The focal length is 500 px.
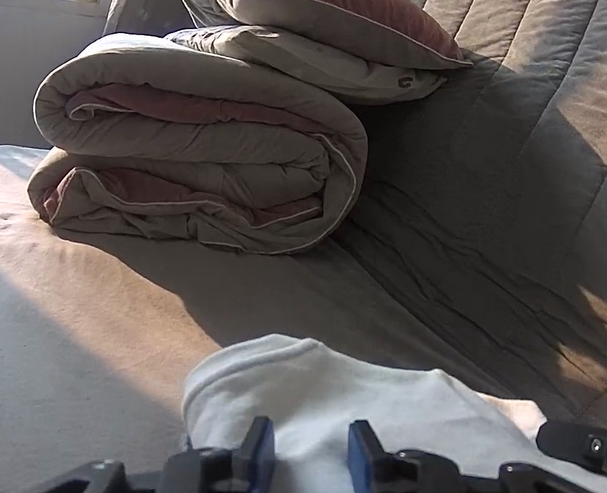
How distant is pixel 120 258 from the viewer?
590 millimetres

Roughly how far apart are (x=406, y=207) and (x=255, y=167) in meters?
0.250

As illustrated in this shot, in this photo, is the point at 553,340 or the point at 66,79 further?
the point at 66,79

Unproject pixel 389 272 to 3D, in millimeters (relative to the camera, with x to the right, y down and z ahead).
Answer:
(126, 38, 728)

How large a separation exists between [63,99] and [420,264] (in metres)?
0.549

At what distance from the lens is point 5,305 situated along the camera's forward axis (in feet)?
1.363

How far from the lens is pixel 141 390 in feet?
1.198

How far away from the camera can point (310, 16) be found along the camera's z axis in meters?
0.671

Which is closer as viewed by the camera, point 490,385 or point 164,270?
point 490,385

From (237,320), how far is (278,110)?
13.49 inches

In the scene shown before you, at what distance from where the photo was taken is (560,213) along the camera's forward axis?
560mm

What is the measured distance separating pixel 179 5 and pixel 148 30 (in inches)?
6.92

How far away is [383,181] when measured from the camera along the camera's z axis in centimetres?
85.0

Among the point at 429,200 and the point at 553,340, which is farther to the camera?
the point at 429,200

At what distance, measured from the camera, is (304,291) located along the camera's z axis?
63.8cm

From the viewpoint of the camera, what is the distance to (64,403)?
12.65 inches

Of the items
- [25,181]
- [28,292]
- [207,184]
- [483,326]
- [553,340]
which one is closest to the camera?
[28,292]

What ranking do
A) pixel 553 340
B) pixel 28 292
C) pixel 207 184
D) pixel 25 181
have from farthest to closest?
1. pixel 25 181
2. pixel 207 184
3. pixel 553 340
4. pixel 28 292

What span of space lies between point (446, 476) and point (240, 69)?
66.6 cm

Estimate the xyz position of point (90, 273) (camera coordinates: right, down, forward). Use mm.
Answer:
(-242, 25, 530)

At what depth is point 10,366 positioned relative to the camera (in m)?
0.338

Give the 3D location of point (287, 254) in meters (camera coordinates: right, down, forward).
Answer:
(-0.024, 0.012, 0.747)

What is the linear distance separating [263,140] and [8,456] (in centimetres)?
55.3
